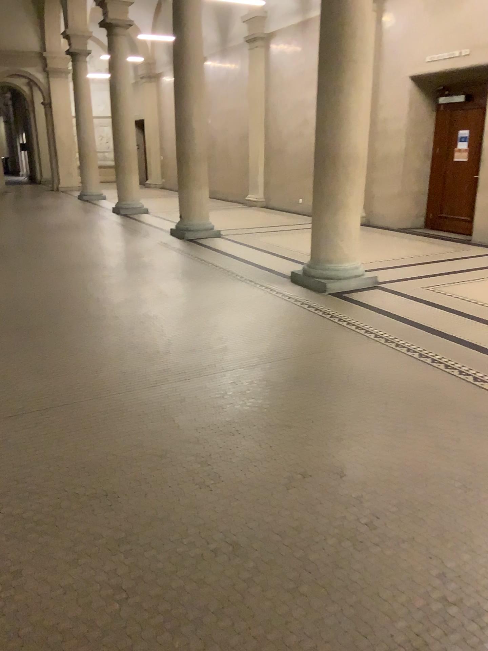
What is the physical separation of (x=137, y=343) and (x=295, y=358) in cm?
125

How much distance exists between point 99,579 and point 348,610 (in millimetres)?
888

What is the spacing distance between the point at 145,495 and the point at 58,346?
82.7 inches

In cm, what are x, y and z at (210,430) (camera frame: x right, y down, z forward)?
(-18, 62, 300)

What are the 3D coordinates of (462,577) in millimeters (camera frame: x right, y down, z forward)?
(802, 945, 1970)

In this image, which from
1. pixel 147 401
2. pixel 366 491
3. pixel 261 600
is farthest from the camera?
pixel 147 401

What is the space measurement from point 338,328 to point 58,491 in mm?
2842

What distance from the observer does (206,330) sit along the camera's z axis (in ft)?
14.9

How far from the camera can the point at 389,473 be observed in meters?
2.59

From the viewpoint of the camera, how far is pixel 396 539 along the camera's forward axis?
2.15m

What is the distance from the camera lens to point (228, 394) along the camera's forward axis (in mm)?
3430

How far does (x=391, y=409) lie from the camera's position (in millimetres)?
3227

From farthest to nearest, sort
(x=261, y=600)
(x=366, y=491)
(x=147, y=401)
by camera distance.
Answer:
(x=147, y=401) > (x=366, y=491) > (x=261, y=600)

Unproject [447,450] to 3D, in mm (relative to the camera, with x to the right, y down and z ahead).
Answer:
(1056, 680, 2787)

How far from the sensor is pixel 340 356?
4.05 metres

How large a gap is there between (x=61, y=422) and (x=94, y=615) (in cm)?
143

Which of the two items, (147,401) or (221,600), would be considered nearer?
(221,600)

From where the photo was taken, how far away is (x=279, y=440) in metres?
2.89

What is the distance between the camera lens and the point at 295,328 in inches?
183

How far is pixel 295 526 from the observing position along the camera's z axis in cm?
223

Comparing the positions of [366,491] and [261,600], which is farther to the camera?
[366,491]

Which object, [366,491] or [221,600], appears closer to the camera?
[221,600]

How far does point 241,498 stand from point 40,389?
1.72 meters
